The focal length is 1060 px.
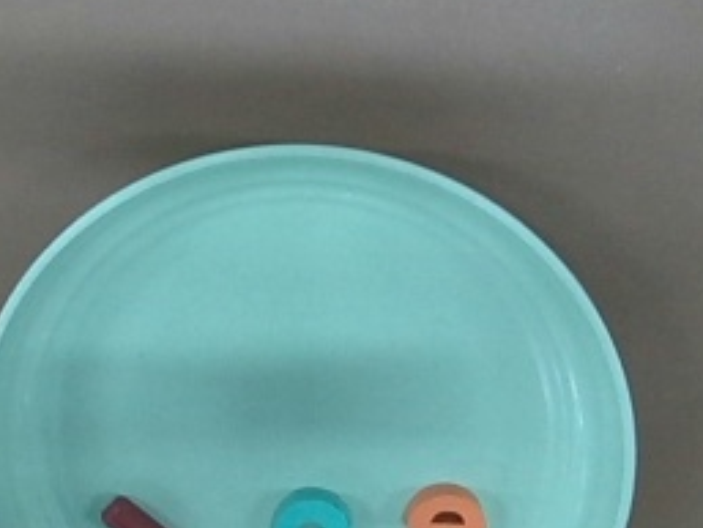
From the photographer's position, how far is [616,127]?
0.315m

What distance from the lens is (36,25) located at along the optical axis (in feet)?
0.990

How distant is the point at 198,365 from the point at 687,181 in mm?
157

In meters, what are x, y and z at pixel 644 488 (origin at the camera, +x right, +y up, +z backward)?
(0.093, -0.072, -0.348)

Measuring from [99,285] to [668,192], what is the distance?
17.1cm

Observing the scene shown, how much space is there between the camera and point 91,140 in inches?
12.29

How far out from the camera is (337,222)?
0.312m

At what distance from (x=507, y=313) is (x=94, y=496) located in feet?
0.470

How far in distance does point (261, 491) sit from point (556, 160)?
0.139 m

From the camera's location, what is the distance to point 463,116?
313mm

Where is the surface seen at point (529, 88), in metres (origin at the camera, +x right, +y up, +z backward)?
(0.051, 0.051, -0.311)

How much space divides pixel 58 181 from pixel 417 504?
150mm

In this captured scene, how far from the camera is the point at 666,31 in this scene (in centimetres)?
30.7

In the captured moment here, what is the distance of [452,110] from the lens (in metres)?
0.312

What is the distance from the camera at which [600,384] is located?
31.3cm

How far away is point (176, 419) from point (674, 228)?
0.535 ft

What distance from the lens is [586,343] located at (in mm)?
309

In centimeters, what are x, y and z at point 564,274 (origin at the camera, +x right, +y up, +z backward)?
(5.8, -0.3, -29.9)
